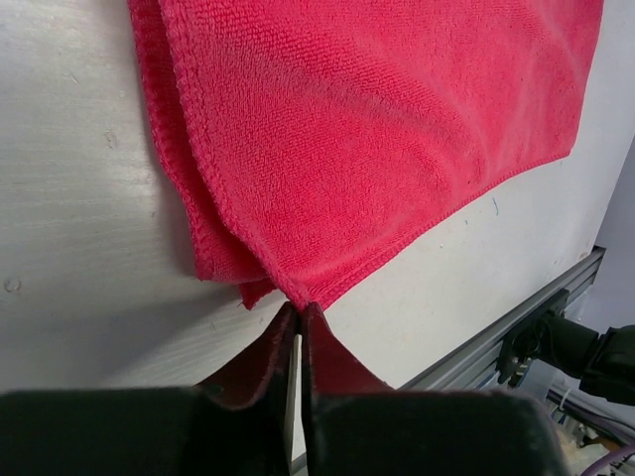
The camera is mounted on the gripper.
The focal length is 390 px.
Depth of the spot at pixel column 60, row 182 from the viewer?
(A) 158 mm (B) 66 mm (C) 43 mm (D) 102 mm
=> D
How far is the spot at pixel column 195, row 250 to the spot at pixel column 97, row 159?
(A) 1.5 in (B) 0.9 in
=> A
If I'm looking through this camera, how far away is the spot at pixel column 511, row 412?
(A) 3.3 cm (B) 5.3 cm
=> A
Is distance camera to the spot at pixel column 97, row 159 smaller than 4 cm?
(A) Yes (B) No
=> B
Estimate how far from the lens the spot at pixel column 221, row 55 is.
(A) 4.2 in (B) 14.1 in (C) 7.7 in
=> A
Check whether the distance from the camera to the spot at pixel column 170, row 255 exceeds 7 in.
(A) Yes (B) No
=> B
